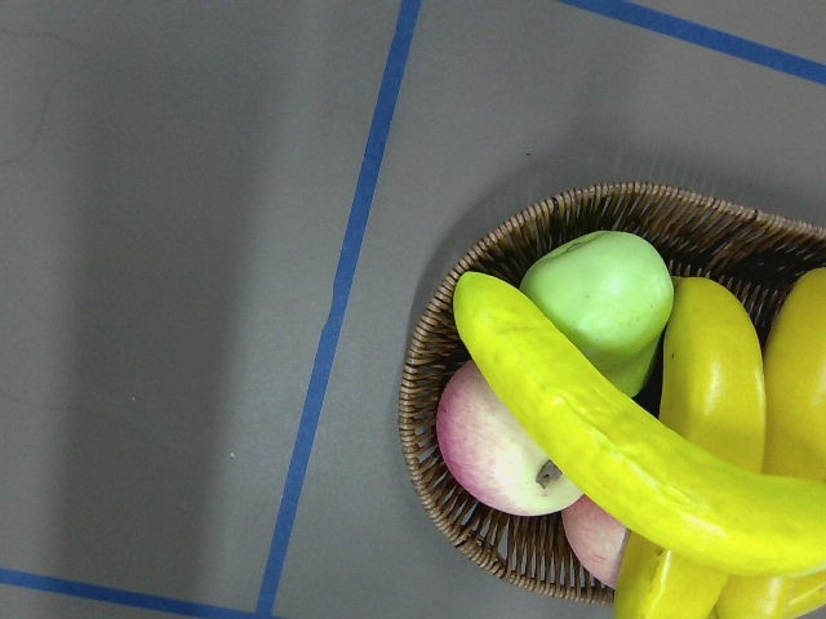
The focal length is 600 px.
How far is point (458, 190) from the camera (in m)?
0.32
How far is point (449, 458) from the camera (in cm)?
29.2
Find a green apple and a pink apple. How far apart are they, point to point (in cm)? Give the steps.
Green apple: pixel (600, 290), depth ≈ 26.8 cm
Pink apple: pixel (491, 445), depth ≈ 27.4 cm
Gap across the image ≈ 8.6 cm
Depth gap = 27.4 − 26.8 = 0.6 cm
Distance = √(gap across the image² + depth gap²) = √(8.6² + 0.6²) = 8.6 cm
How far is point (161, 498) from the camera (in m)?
0.35
